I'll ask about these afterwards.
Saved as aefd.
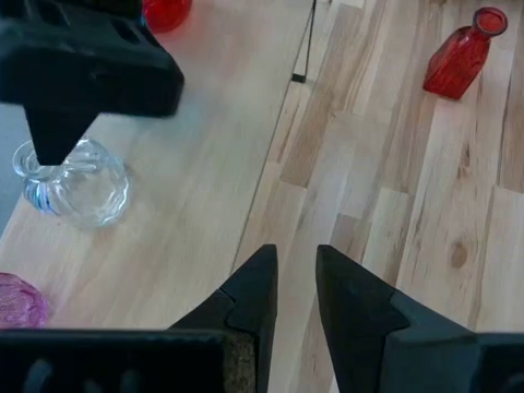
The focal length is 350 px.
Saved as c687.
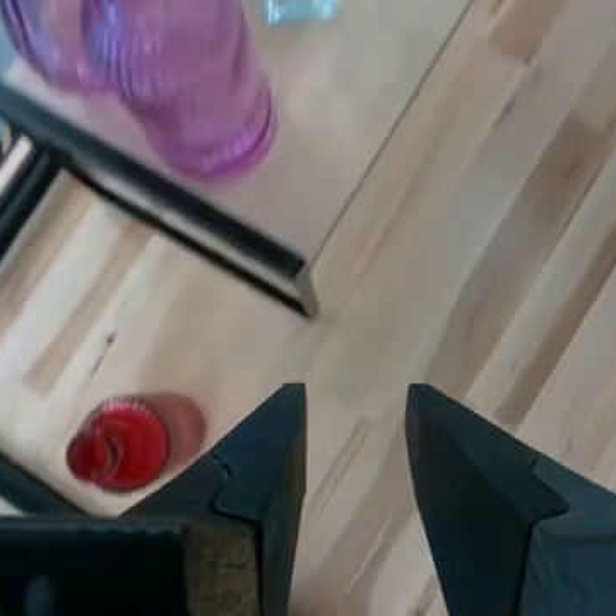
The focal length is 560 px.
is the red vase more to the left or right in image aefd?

Right.

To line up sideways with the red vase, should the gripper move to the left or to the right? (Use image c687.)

Left.

